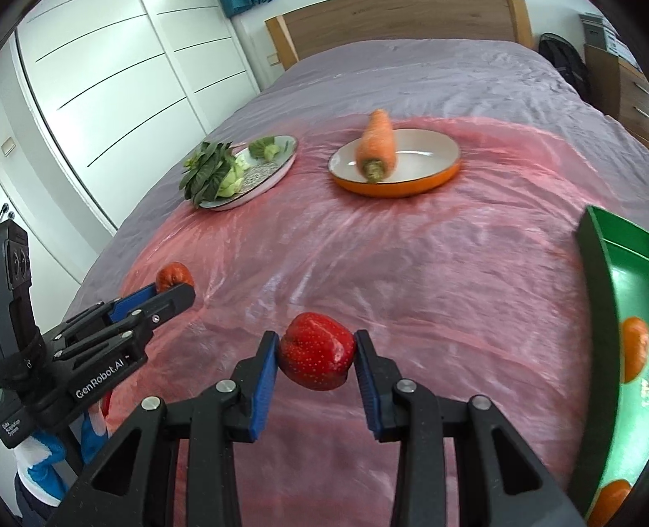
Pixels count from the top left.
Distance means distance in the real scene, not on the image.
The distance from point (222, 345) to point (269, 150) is 36.4 cm.
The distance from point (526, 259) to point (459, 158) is 14.7 cm.
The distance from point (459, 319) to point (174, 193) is 54.3 cm.
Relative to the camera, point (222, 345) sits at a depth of 18.8 cm.
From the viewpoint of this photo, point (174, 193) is 46.1 cm away.
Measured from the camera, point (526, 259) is 15.4 cm away.
